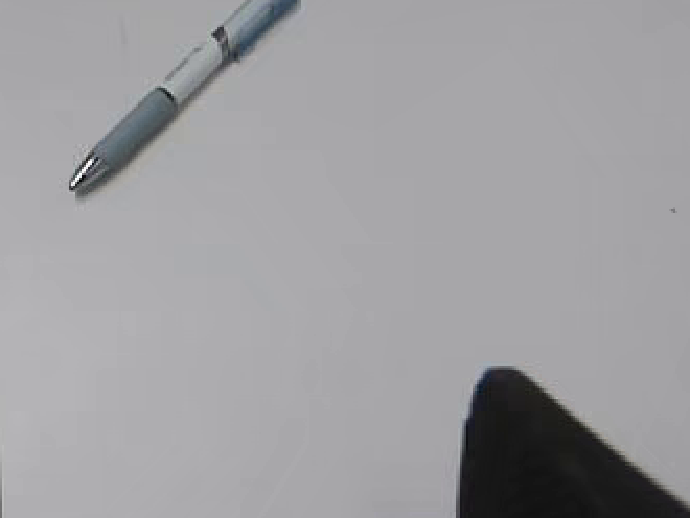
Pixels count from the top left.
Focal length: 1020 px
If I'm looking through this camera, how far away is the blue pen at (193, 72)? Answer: Approximately 39.2 cm.
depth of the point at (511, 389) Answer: Approximately 11.5 cm.
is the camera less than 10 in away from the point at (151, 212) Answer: No.
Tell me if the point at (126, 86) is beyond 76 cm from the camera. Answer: No.
